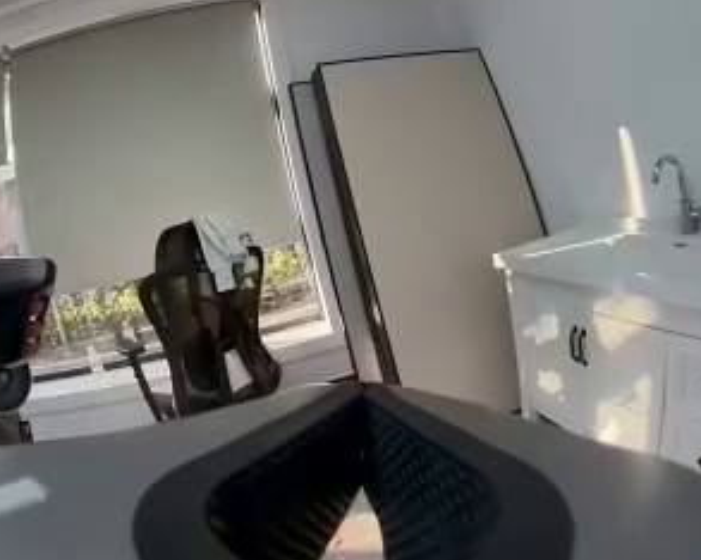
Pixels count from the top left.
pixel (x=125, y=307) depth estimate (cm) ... 217
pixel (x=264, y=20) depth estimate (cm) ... 182
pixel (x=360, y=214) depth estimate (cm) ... 153
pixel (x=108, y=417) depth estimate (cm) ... 198
